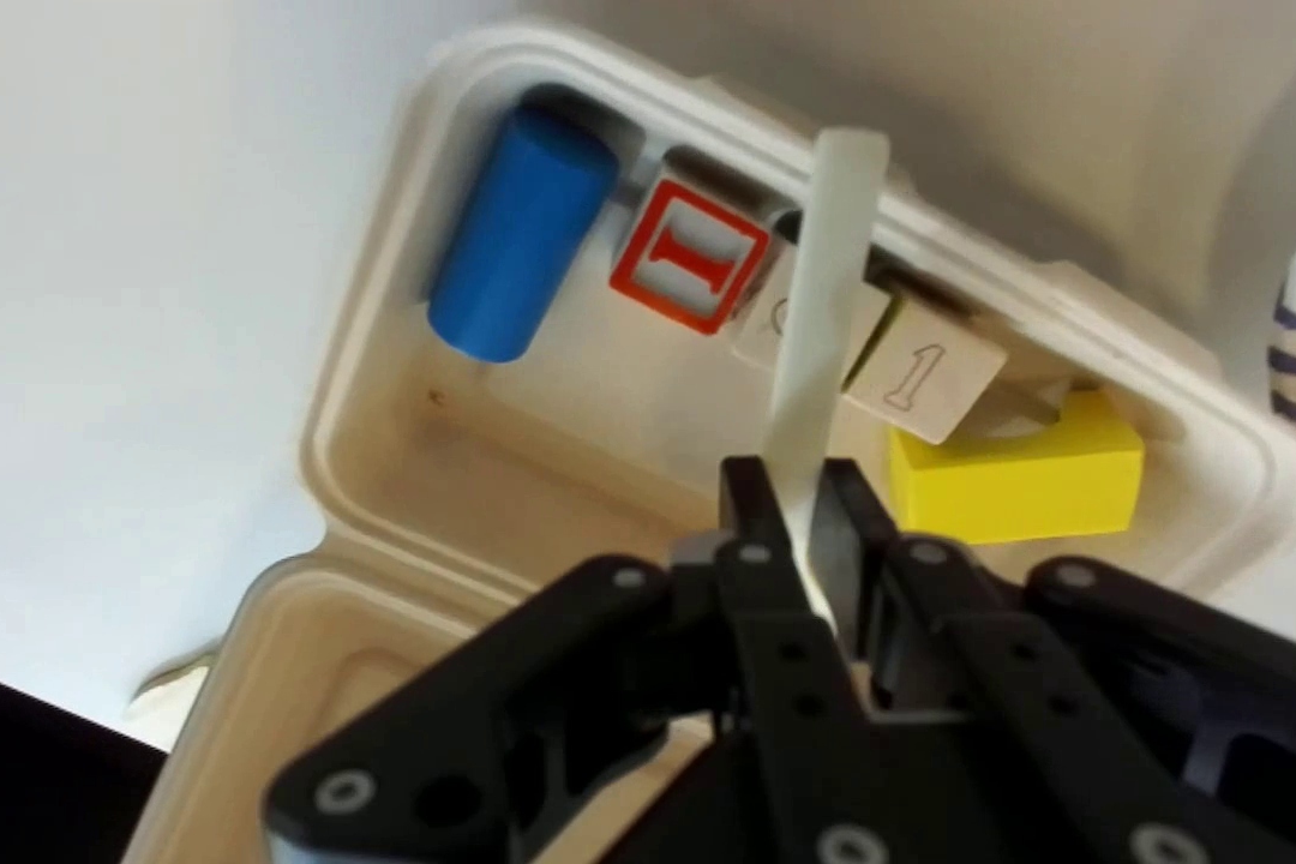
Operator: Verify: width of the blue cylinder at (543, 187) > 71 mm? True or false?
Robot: False
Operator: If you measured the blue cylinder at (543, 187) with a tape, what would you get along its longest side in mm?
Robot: 65 mm
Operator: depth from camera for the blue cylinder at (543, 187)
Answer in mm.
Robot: 211 mm
